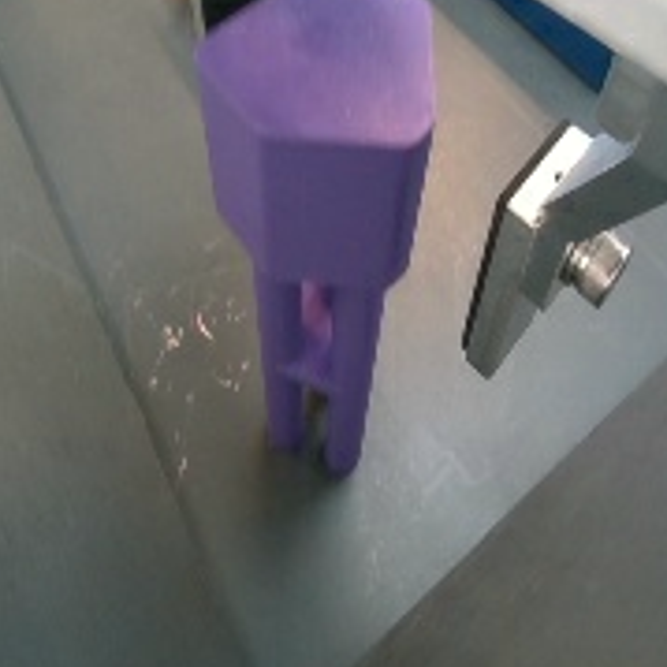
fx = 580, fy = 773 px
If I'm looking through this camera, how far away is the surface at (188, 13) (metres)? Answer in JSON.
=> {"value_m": 0.363}
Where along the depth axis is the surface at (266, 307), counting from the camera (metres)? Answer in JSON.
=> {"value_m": 0.180}
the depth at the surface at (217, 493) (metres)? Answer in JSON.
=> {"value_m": 0.242}
